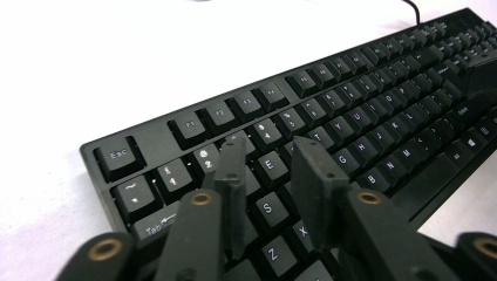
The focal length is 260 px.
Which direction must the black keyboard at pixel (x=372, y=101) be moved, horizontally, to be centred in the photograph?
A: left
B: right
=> A
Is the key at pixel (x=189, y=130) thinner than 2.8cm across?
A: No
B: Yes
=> B
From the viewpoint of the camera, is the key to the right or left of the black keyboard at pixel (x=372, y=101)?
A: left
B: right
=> A
